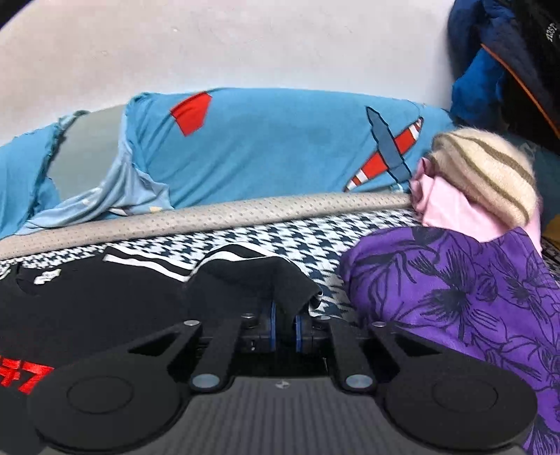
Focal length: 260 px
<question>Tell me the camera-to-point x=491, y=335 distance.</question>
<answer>11.8 cm</answer>
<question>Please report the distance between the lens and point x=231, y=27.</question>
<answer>30.0 cm</answer>
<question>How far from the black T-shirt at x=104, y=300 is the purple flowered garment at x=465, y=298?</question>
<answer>28.2 cm</answer>
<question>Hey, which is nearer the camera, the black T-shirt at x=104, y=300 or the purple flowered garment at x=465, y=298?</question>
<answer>the purple flowered garment</answer>
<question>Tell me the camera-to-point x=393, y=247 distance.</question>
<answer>17.3 cm</answer>
